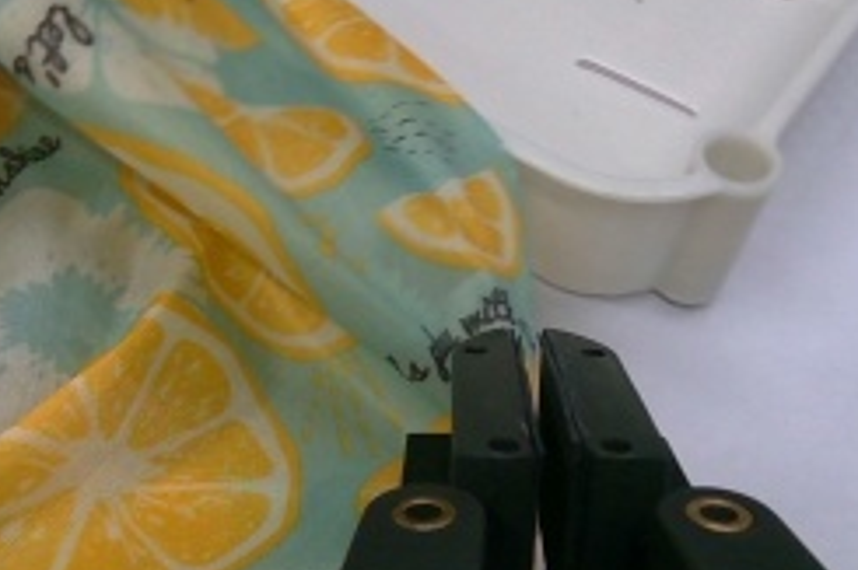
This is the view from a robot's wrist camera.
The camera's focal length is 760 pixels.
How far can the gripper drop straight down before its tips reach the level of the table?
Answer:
~3.5 cm.
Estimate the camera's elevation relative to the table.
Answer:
~13.6 cm.
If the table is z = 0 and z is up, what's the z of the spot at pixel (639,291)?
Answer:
~0.0 cm.
